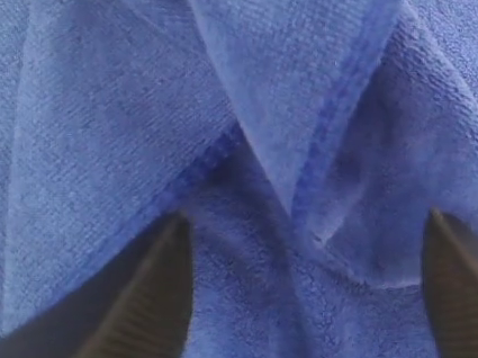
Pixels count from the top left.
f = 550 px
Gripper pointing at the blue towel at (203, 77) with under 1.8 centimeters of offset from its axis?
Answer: no
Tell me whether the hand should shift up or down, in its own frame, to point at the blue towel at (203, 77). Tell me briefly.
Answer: The gripper should go up.
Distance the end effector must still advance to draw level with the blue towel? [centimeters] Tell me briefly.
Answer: Looks like 4.0 centimeters.
